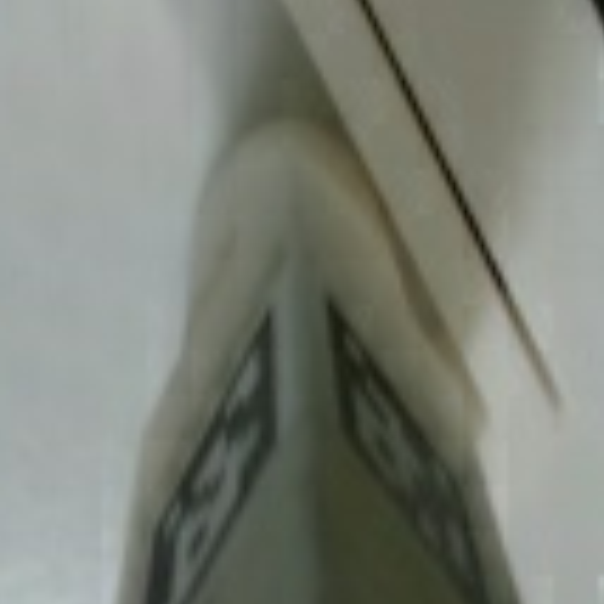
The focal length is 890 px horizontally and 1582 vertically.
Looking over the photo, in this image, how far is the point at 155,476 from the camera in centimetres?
10.7

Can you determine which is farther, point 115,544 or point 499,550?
point 115,544

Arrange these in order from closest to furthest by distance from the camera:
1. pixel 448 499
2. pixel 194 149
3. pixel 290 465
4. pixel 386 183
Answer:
pixel 290 465
pixel 448 499
pixel 386 183
pixel 194 149

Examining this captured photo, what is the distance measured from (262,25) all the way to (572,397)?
5.5 cm

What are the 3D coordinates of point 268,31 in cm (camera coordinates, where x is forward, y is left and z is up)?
(13.7, 0.5, 2.3)

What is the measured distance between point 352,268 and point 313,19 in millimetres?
18

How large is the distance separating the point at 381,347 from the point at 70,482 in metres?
0.069

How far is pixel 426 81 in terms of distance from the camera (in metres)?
0.114

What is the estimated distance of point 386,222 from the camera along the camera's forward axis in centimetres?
12.6

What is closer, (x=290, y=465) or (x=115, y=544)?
(x=290, y=465)

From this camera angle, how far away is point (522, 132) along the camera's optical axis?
116 millimetres

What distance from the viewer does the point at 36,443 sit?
0.148 meters

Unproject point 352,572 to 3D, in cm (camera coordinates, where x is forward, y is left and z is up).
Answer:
(6.1, -0.4, -1.1)

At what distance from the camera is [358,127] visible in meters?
0.115

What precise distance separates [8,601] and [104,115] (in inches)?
2.04

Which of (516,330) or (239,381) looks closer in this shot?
(239,381)

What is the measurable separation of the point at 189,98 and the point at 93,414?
0.034 meters

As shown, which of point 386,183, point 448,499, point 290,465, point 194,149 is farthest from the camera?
point 194,149

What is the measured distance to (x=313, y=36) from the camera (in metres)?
0.112

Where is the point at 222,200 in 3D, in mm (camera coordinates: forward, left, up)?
(132, 12, 8)

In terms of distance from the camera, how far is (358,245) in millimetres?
118

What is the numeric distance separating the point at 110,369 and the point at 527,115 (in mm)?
71

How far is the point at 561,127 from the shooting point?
0.116 m
